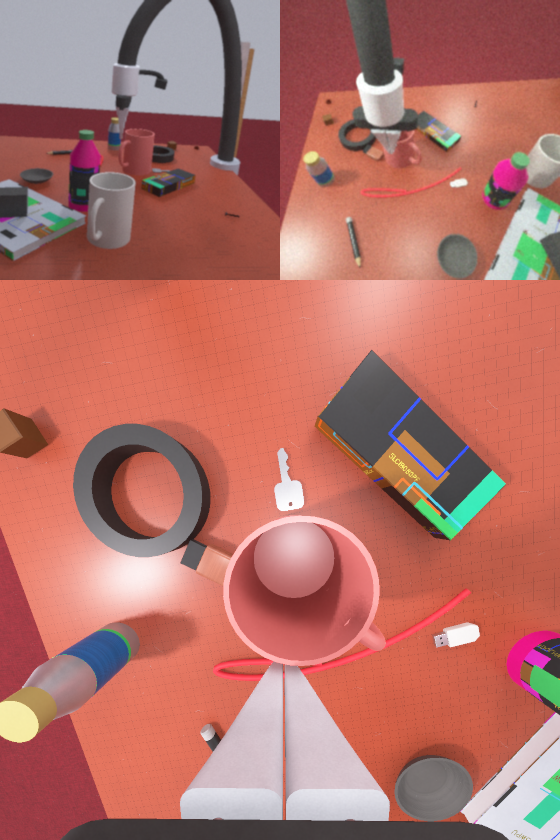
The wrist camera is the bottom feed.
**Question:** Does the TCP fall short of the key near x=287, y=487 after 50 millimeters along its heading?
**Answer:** Yes

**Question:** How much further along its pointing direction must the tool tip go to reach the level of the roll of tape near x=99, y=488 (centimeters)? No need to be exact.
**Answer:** 7

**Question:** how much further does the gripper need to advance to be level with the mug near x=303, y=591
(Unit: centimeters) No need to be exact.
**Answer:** 8

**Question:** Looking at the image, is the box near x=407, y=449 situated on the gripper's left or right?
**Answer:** right

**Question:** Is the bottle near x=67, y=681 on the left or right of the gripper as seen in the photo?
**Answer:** left

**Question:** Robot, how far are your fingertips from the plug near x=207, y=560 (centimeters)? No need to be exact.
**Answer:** 11

